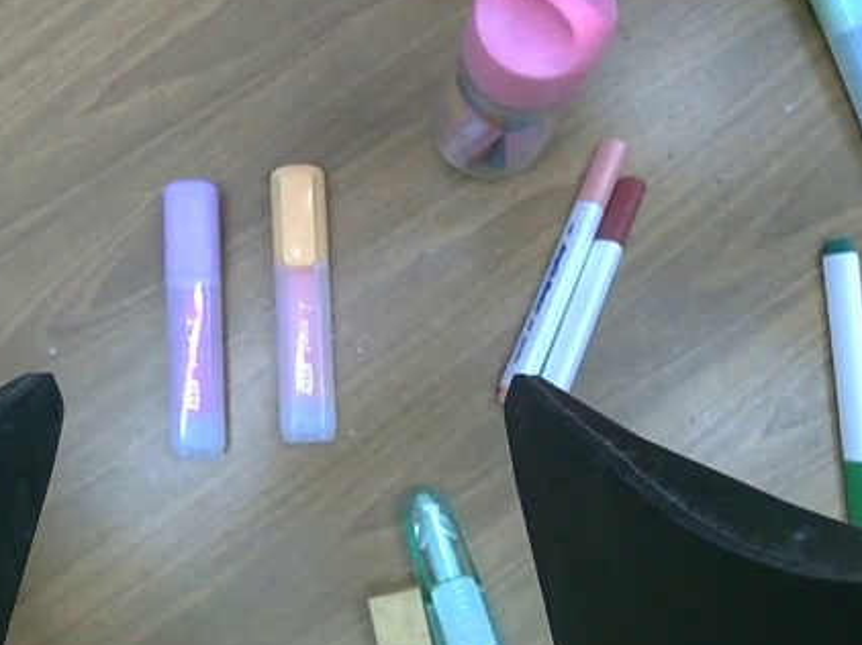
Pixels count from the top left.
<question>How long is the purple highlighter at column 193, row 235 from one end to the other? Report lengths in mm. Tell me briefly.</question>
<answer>Physically, the purple highlighter at column 193, row 235 is about 116 millimetres in length.</answer>
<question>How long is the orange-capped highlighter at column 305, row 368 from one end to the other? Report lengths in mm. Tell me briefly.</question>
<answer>Physically, the orange-capped highlighter at column 305, row 368 is about 116 millimetres in length.</answer>
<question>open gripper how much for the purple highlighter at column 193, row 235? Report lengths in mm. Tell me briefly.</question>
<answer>Edge to edge, the purple highlighter at column 193, row 235 spans 22 millimetres.</answer>
